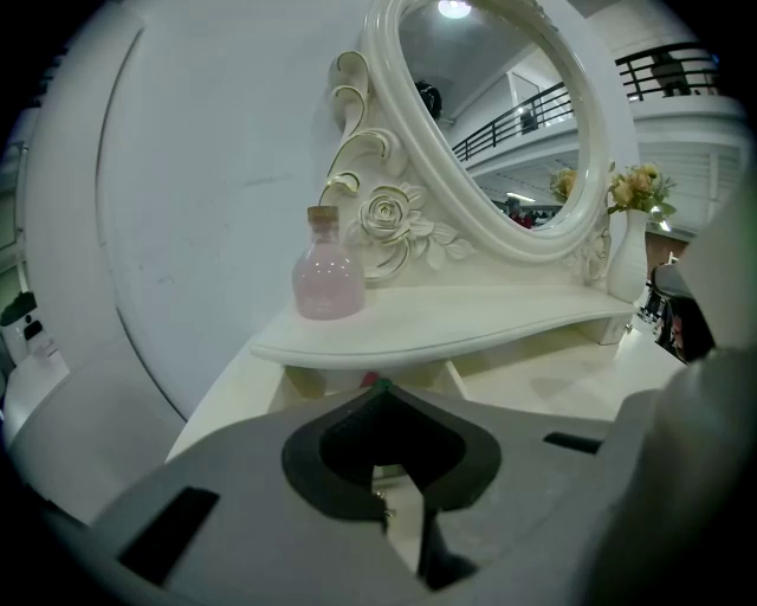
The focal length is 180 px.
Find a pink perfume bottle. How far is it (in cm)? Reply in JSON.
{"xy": [325, 283], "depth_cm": 15.8}
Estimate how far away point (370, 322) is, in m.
0.16
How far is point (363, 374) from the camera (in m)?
0.16
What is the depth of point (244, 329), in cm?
28.6
